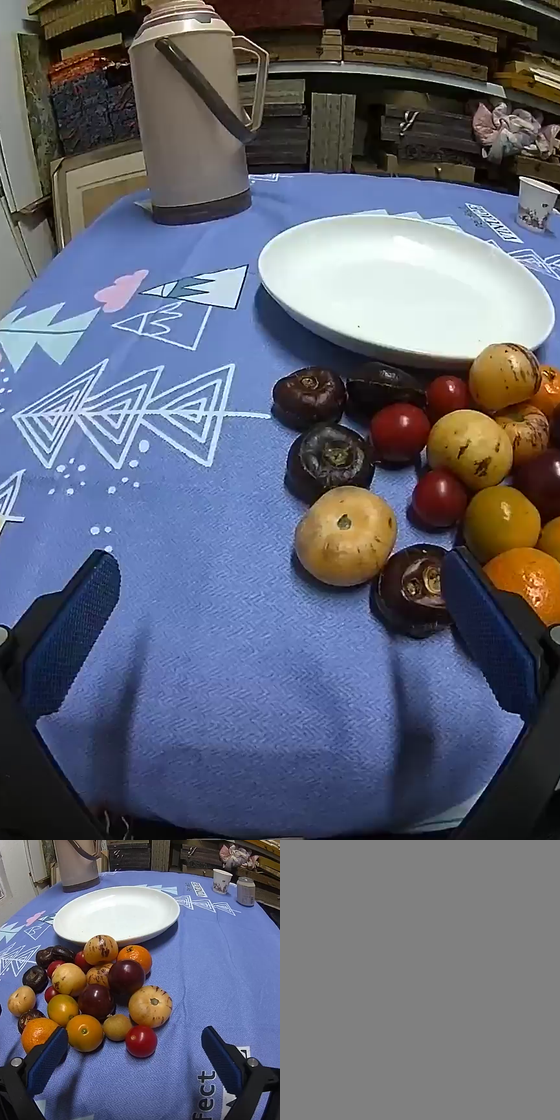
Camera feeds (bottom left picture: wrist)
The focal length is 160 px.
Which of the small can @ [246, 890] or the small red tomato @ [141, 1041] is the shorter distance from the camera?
The small red tomato

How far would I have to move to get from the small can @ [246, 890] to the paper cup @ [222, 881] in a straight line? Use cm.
9.8cm

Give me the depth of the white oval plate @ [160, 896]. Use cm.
34.4cm

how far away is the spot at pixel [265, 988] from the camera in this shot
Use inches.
7.7in

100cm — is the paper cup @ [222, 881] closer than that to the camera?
Yes

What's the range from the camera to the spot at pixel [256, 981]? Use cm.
20.5cm

